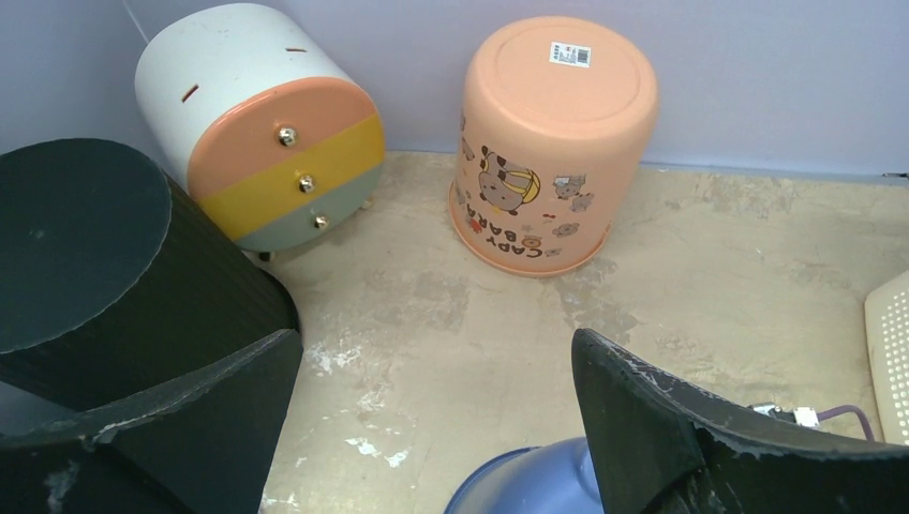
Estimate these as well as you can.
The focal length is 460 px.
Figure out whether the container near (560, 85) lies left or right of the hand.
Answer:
right
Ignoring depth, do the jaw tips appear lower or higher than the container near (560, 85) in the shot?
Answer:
lower
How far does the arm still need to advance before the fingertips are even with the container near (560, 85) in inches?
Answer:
about 14.3 in
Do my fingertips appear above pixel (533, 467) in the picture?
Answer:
yes
